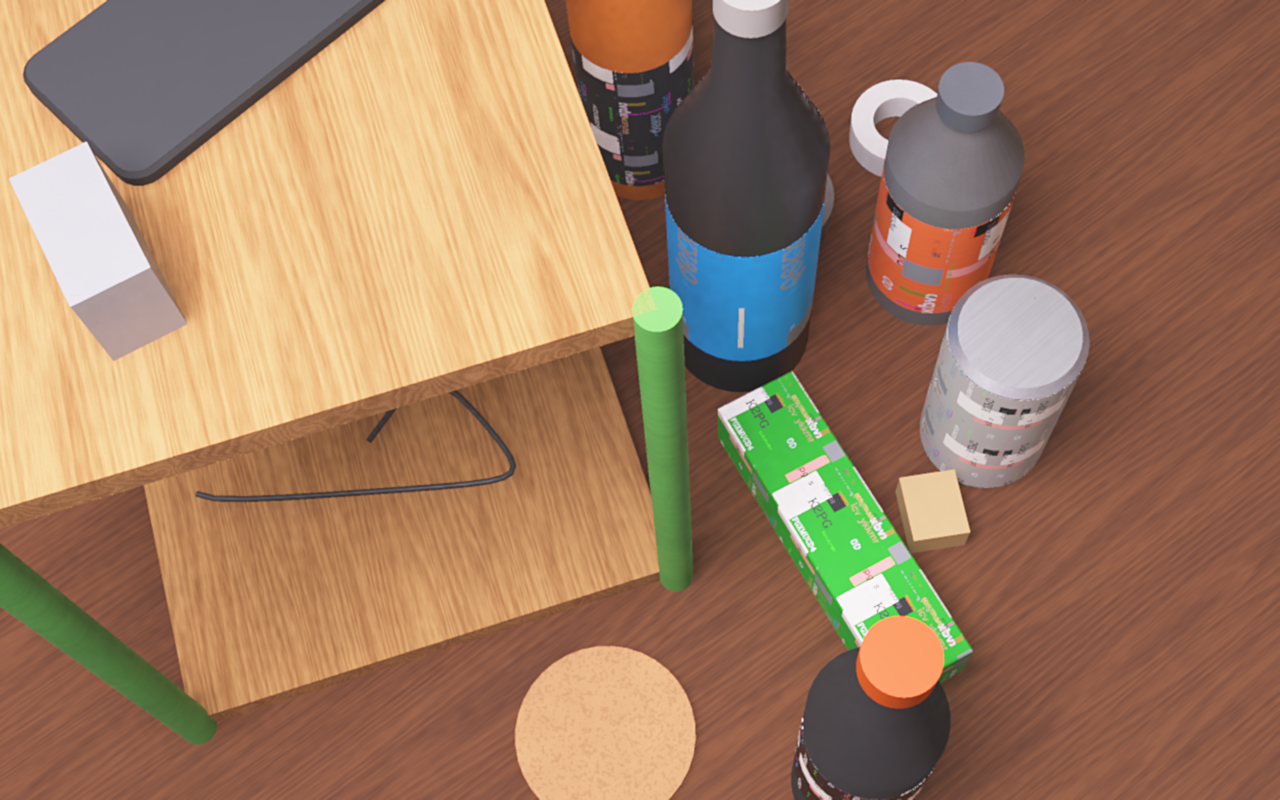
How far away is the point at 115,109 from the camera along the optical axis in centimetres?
59.4

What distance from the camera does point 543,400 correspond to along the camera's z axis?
0.860m

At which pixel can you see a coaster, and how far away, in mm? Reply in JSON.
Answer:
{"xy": [605, 728], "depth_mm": 795}

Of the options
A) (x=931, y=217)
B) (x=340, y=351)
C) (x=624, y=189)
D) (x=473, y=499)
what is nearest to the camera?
(x=340, y=351)

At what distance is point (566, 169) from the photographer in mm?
584

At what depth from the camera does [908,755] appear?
0.630 m

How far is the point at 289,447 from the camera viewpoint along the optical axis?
0.855m

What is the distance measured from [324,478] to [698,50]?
0.349 metres

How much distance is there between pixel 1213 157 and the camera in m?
0.921

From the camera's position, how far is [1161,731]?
2.581ft

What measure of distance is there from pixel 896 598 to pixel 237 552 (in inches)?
13.43

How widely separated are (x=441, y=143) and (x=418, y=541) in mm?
295

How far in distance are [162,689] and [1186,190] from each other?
0.619 m

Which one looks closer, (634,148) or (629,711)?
(629,711)

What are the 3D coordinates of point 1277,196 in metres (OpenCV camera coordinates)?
(0.365, -0.117, 0.909)

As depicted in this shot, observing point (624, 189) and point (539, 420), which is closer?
point (539, 420)

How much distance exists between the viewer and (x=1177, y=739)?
2.574ft

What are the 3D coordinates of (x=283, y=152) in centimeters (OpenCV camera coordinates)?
(-13.3, -9.2, 59.2)
